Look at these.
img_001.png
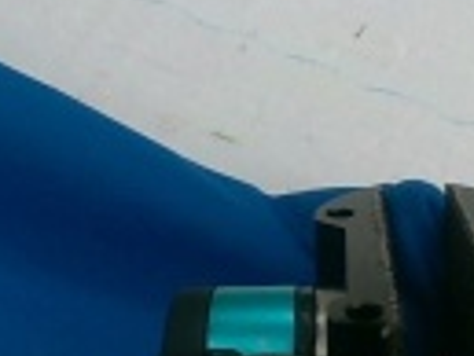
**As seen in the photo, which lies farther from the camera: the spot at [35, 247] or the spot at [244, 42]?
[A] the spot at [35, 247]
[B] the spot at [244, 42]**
B

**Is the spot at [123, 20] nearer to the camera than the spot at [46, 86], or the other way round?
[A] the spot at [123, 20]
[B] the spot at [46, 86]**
B

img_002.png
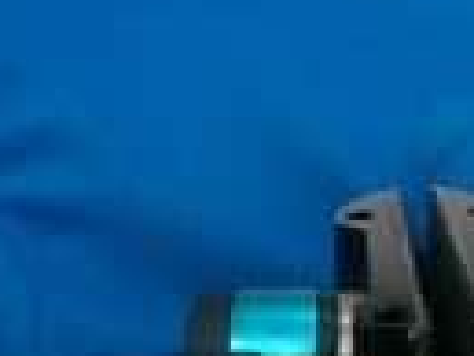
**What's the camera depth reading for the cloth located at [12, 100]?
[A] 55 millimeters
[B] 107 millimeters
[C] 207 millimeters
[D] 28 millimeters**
C

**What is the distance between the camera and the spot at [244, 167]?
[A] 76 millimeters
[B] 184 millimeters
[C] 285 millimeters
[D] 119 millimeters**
B

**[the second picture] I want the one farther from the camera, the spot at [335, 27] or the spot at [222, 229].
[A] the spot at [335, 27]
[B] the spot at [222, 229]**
A

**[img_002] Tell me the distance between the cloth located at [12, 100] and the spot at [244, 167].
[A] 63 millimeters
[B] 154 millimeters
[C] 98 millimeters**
A

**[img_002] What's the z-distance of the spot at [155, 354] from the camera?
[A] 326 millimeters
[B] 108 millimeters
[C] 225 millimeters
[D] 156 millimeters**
D

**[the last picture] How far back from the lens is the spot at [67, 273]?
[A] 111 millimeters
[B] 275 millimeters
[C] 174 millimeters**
C

